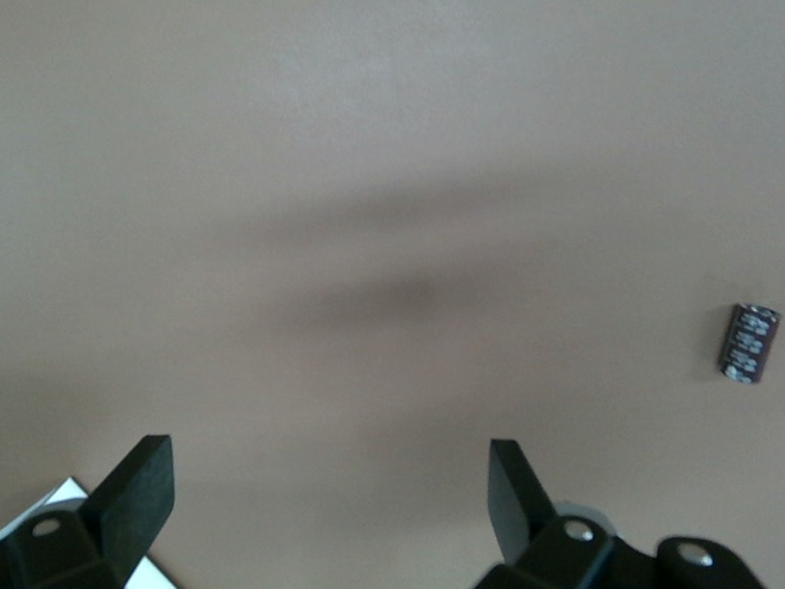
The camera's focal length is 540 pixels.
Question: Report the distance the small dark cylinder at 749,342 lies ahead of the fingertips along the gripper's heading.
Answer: Estimated 26.8 cm.

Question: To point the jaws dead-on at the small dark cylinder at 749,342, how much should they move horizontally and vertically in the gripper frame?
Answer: The gripper should go 32.3 cm right and 4.3 cm down.

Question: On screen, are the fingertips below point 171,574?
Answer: No.

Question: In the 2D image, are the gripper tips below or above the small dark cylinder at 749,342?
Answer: In the 2D image, the gripper tips are below the small dark cylinder at 749,342.

